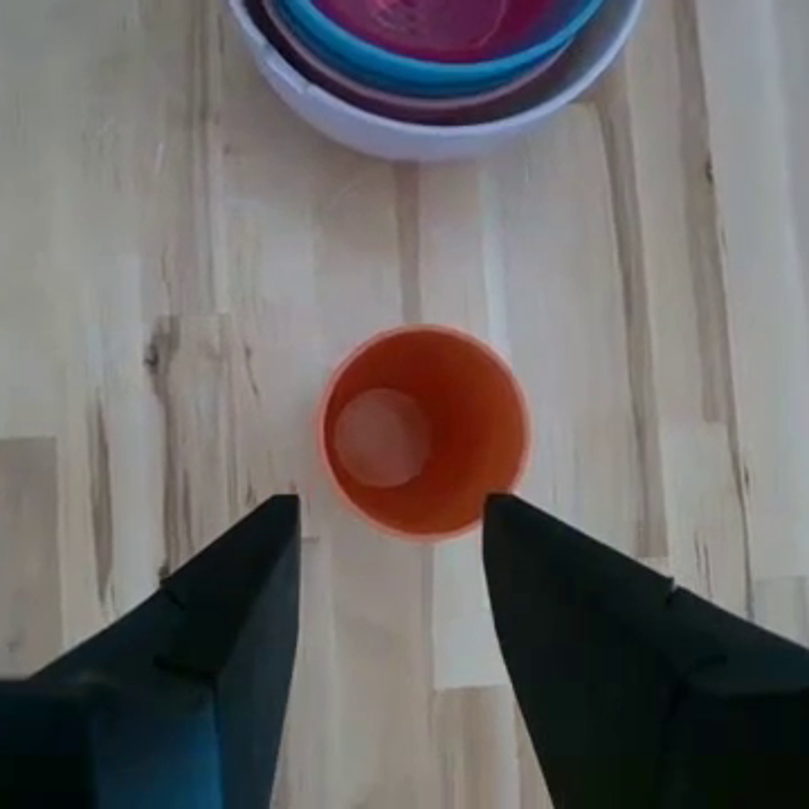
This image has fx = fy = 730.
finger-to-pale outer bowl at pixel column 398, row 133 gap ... 22cm
